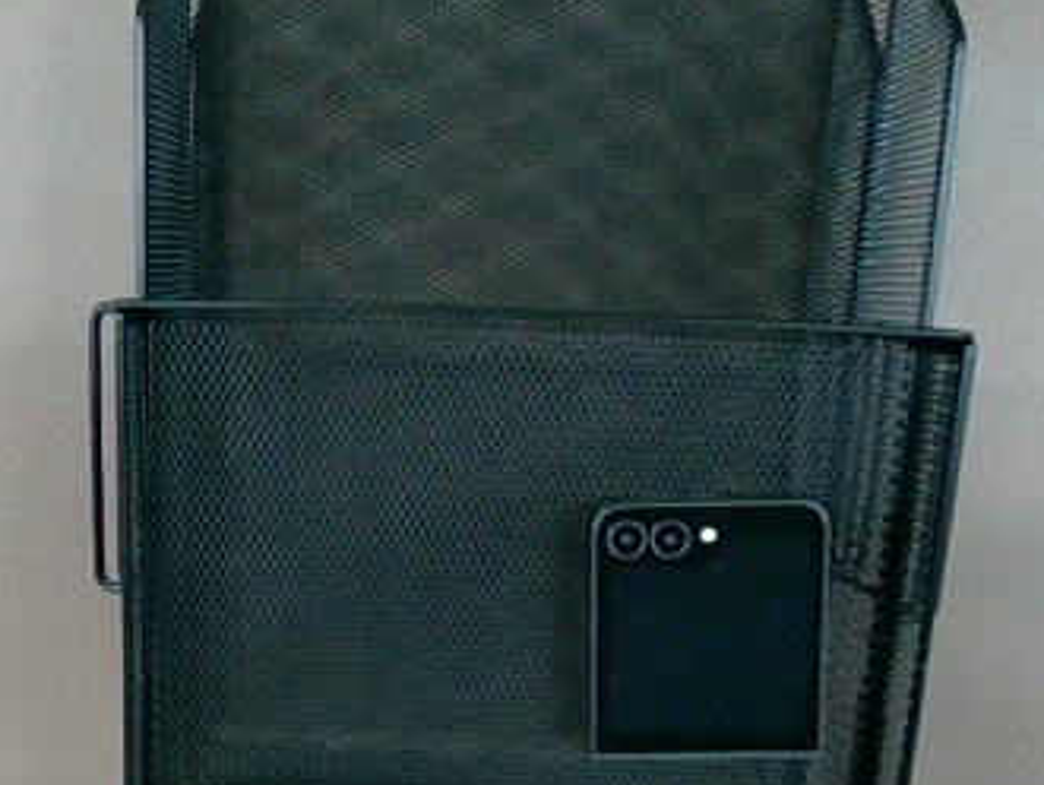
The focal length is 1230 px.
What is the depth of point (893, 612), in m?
0.385
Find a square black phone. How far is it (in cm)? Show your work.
Location: (707, 587)
Edge pixels: (710, 504), (710, 754)
Span in pixels = 754 - 504 = 250 px
Real span ~ 8.0 cm
Distance from the camera = focal length * real span / span in pixels = 1230 * 8.0 / 250 = 39.4 cm
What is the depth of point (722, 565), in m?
0.375
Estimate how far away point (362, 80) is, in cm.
48.4
